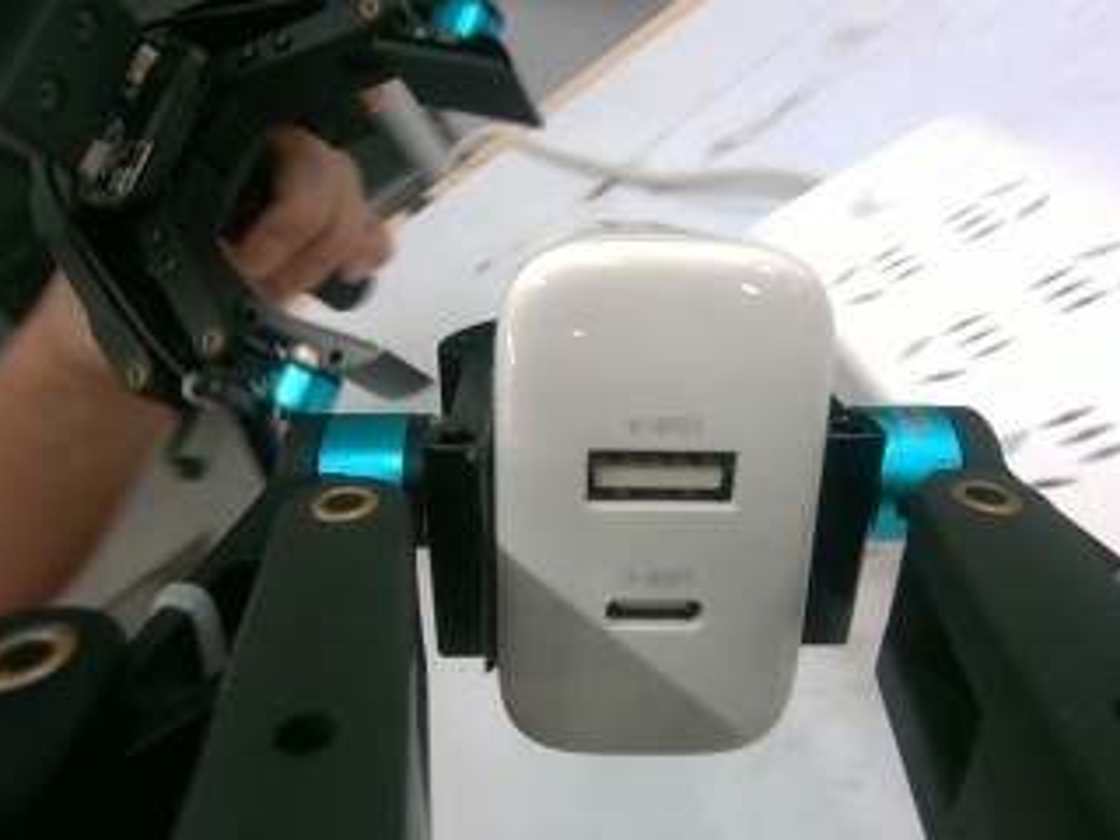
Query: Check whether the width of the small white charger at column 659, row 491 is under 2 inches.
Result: Yes.
